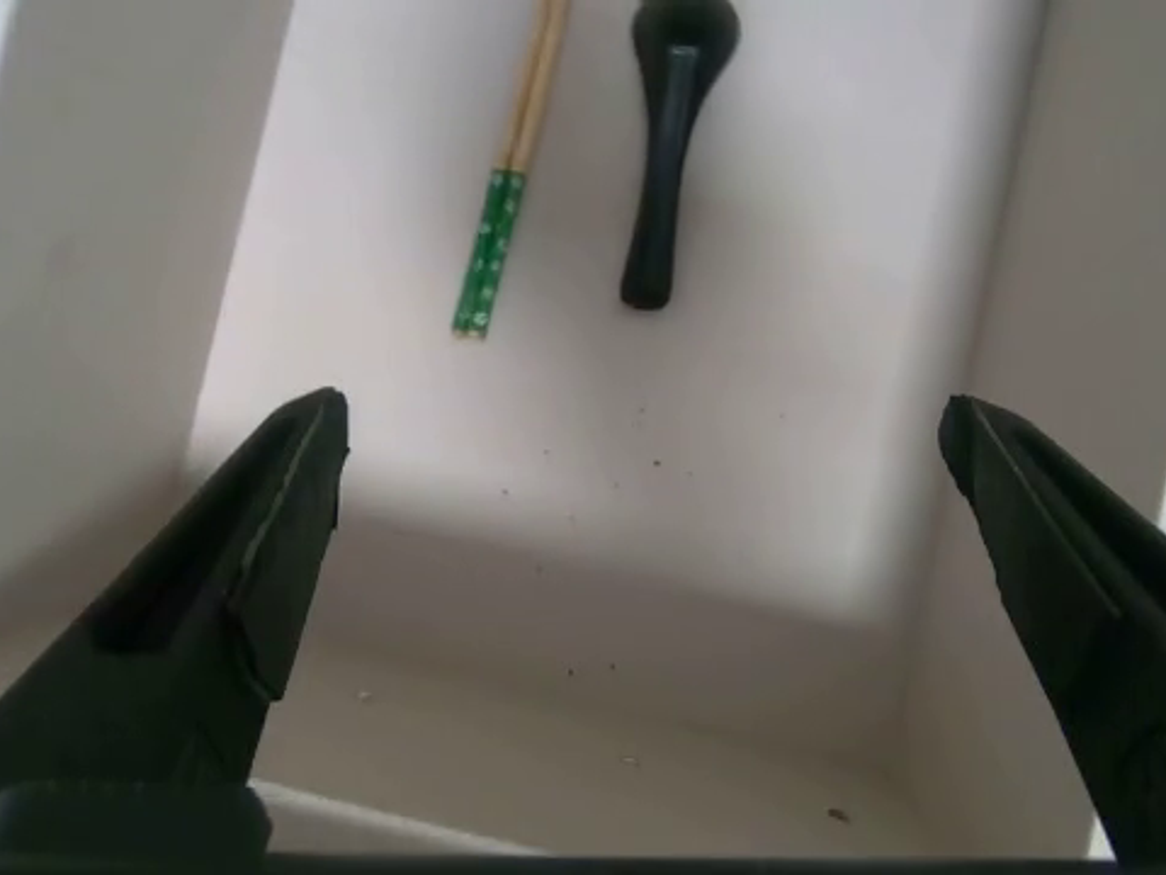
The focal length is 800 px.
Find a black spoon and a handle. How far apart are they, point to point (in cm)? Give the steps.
Black spoon: pixel (678, 61), depth ≈ 33.1 cm
Handle: pixel (652, 251), depth ≈ 33.9 cm
Offset across the image ≈ 7.9 cm
Depth offset = 33.9 − 33.1 = 0.8 cm
Total distance = √(offset across the image² + depth offset²) = √(7.9² + 0.8²) = 7.9 cm
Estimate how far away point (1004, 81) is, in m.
0.335
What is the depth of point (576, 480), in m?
0.353
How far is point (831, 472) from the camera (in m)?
0.348
